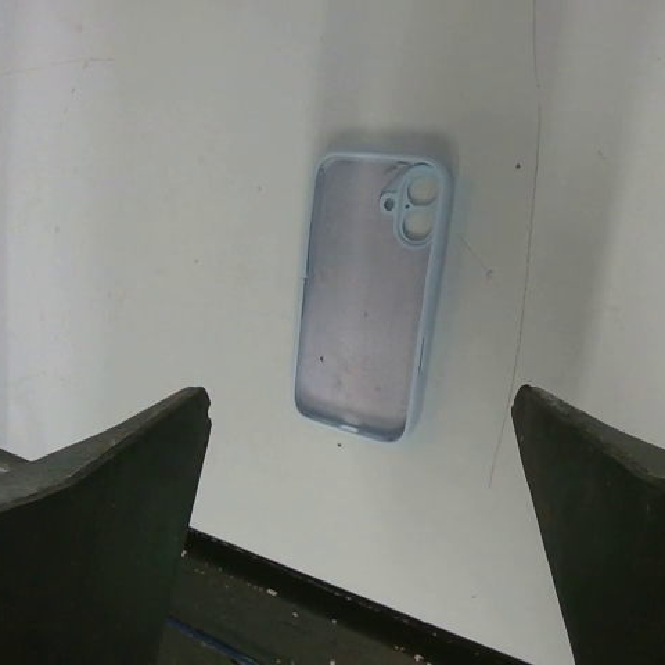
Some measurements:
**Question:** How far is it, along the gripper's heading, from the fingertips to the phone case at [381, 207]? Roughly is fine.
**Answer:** About 0.15 meters, forward only.

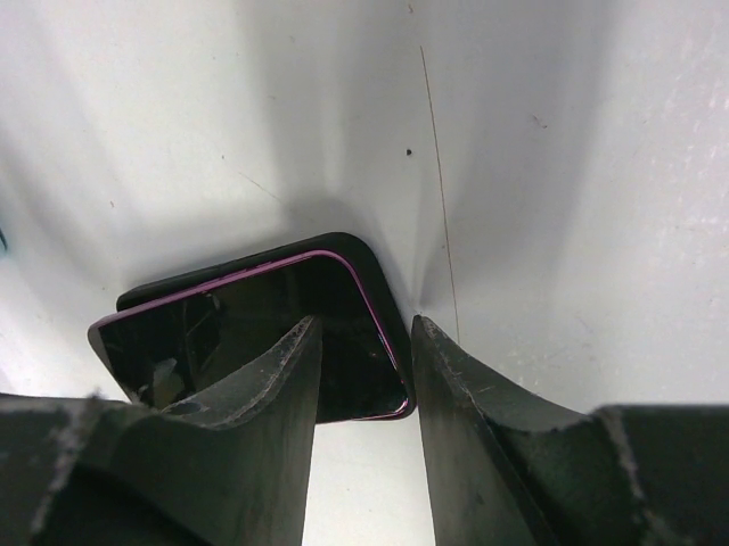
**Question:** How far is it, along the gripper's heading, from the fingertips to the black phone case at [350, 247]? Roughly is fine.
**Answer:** About 0.02 meters, forward only.

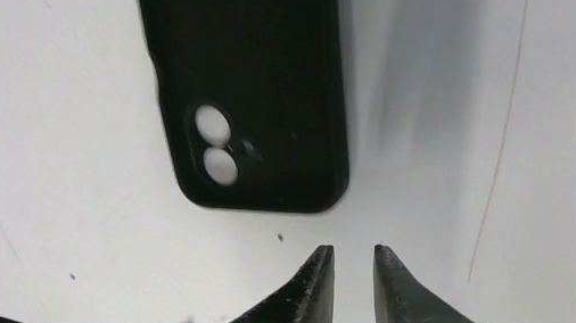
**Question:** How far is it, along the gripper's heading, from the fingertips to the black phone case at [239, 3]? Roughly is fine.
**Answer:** About 0.08 meters, forward only.

